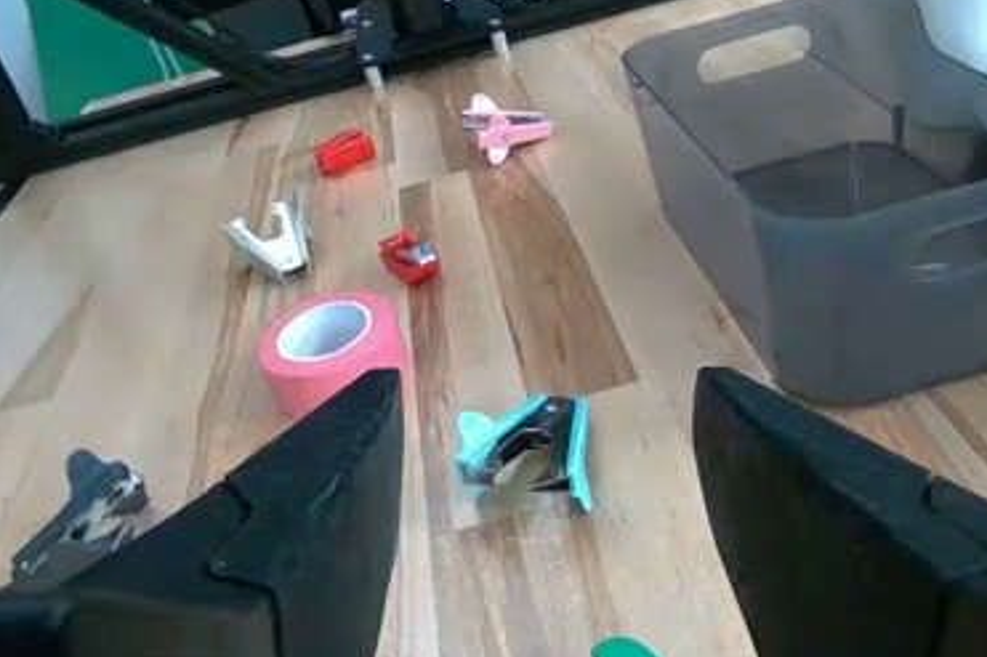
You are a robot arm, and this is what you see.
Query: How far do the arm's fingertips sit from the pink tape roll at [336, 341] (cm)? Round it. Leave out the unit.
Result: 29
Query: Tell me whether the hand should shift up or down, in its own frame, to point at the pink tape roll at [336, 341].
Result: down
